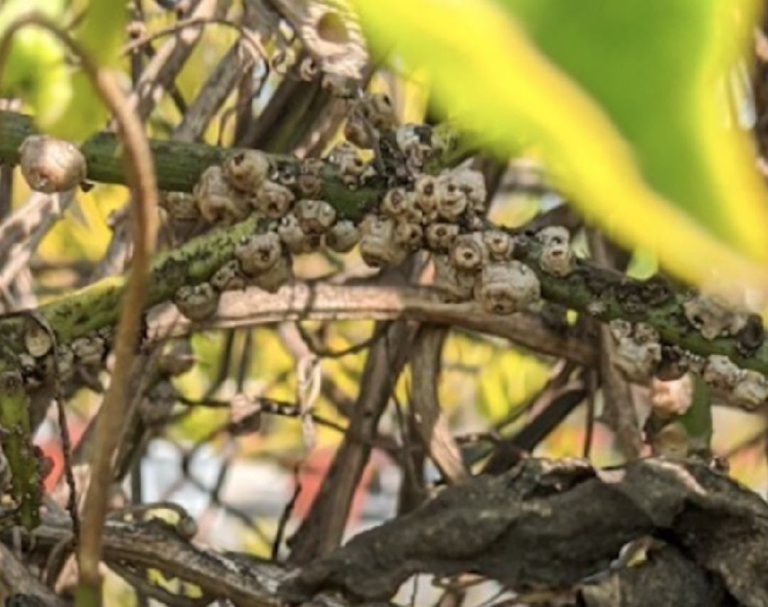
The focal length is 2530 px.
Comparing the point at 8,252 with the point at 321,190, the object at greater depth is the point at 8,252.
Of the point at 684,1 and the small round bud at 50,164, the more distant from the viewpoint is the small round bud at 50,164.
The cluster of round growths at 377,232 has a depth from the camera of 19.6 centimeters.
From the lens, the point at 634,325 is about 20.1 centimeters away.
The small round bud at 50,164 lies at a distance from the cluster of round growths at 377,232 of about 2.6 centimeters.
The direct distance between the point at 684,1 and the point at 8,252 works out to 15.5 centimeters.
